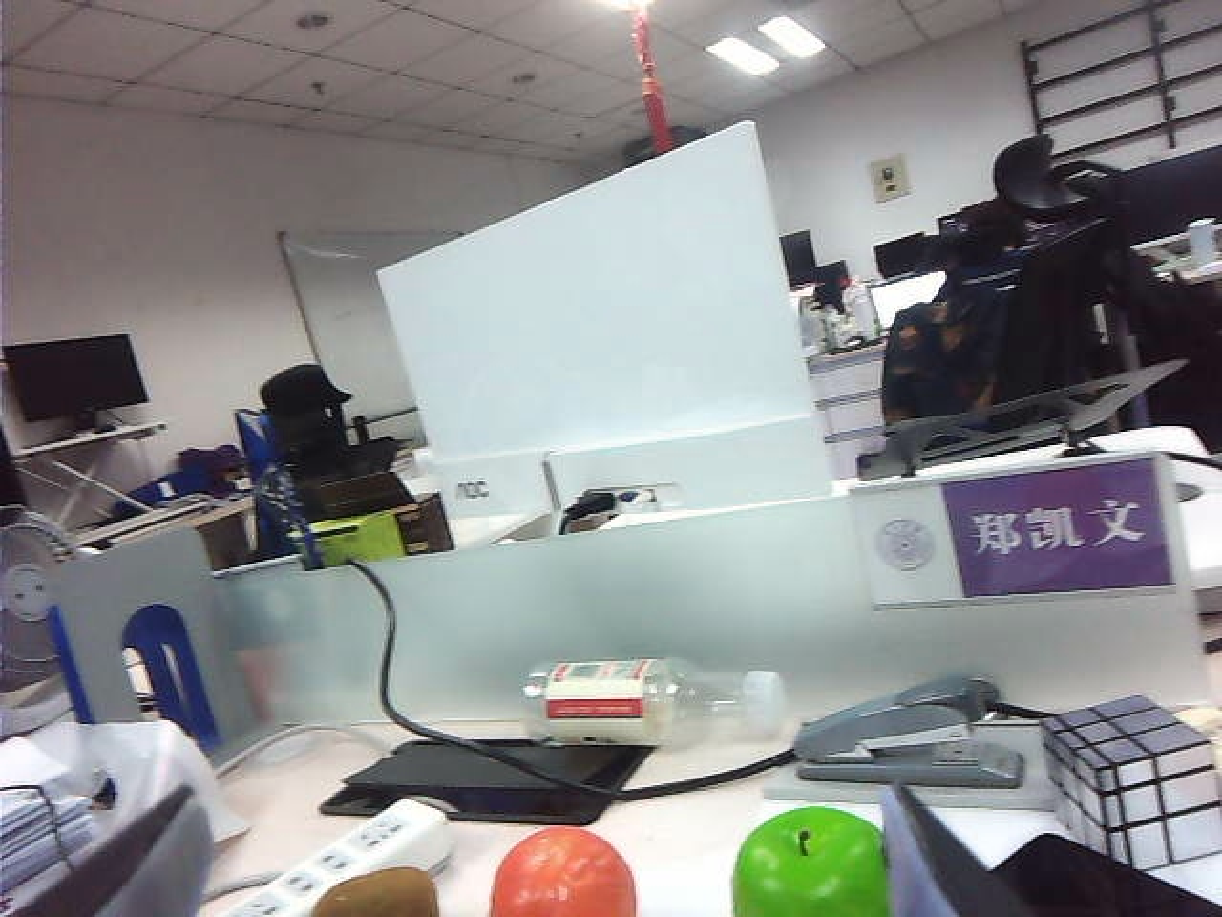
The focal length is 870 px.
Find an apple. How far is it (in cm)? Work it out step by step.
Pixel: (562, 874)
Opposite edges: (497, 872), (629, 872)
Size in the image = 629 - 497 = 132 px
Physical size ~ 6.6 cm
Distance = focal length * physical size / size in the image = 870 * 6.6 / 132 = 43.5 cm
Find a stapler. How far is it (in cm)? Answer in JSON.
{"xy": [909, 736], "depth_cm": 53.0}
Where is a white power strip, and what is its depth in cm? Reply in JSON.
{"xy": [405, 835], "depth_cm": 56.5}
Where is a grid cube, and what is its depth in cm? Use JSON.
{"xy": [1131, 768], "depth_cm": 40.9}
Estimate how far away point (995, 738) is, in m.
0.550
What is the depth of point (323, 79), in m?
4.385
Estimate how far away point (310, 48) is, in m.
4.038
